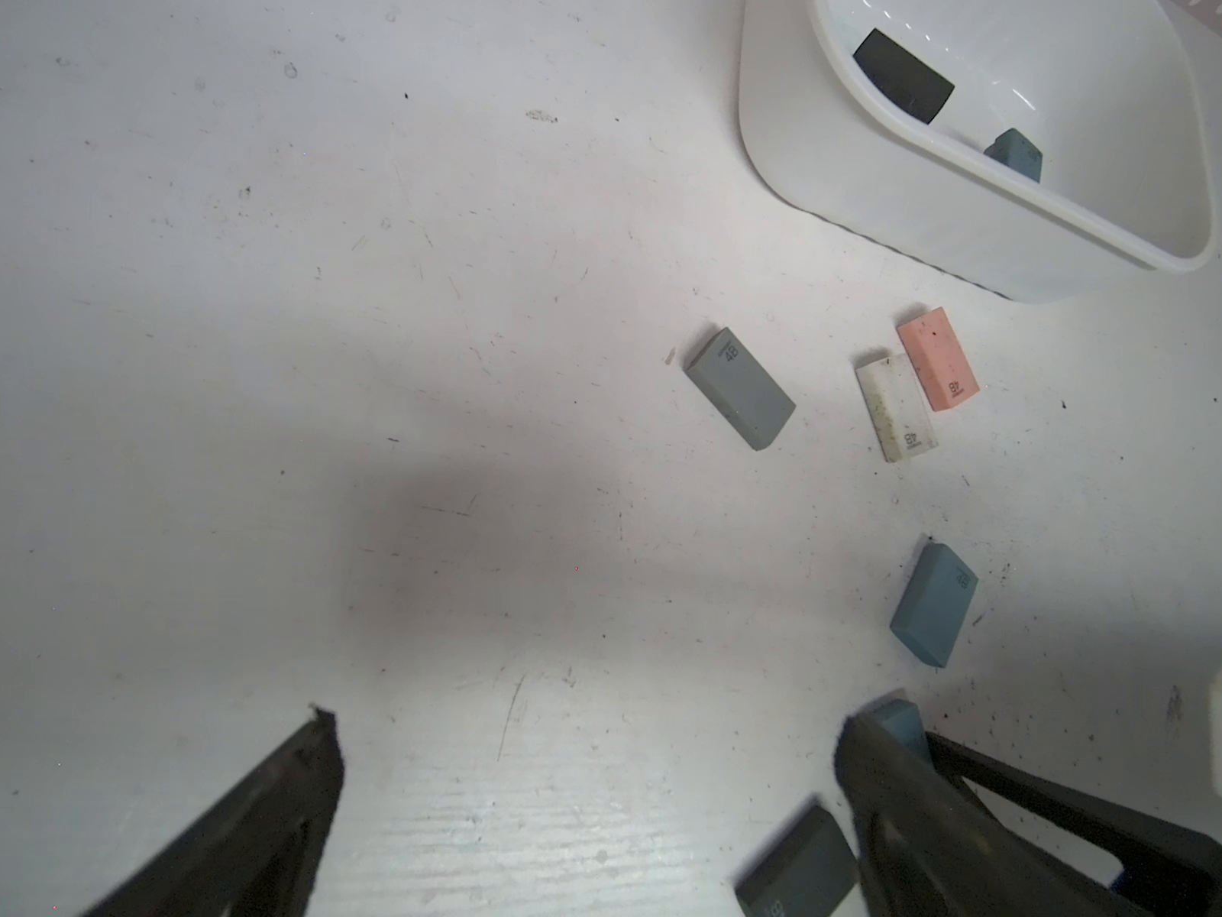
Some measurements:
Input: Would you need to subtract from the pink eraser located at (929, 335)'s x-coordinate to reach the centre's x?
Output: yes
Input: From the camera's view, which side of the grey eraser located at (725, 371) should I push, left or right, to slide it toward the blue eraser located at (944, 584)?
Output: left
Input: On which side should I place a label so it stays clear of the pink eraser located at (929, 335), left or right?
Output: left
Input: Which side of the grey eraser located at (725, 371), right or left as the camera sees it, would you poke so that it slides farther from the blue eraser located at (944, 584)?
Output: right
